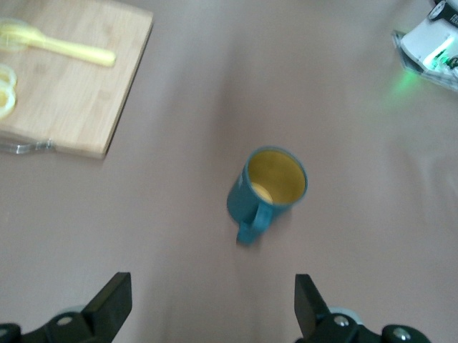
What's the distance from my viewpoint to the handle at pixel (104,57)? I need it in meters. 0.441 m
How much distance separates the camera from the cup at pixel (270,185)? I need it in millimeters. 406 mm
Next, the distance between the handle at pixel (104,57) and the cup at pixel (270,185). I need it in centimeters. 33.3 cm
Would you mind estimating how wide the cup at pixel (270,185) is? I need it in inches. 2.7 in
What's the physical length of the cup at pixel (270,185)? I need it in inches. 4.6 in
